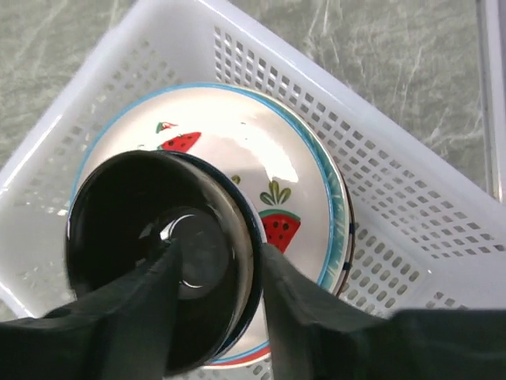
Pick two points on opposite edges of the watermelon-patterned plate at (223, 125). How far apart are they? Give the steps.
Physical span ~ 18.1 cm
Edges: (108, 124), (332, 206)
Span in the image = sqrt((332 - 108)**2 + (206 - 124)**2) = 239 px
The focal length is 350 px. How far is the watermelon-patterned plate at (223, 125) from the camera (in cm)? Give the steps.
Depth = focal length * physical span / span in the image = 350 * 18.1 / 239 = 26.5 cm
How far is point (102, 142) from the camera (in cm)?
27.4
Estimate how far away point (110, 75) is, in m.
0.251
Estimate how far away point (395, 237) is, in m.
0.300
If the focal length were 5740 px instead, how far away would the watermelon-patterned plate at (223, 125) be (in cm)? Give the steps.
Depth = focal length * physical span / span in the image = 5740 * 18.1 / 239 = 434.7 cm
